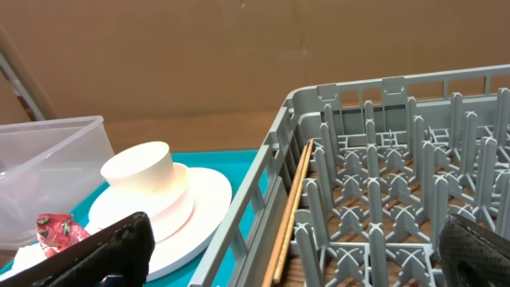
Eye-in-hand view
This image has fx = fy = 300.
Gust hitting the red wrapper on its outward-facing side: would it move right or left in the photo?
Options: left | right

right

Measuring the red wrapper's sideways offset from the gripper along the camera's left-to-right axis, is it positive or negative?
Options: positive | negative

negative

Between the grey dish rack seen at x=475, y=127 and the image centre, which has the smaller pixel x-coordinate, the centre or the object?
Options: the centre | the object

the centre

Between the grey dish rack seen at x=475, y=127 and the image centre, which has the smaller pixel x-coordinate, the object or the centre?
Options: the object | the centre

the centre

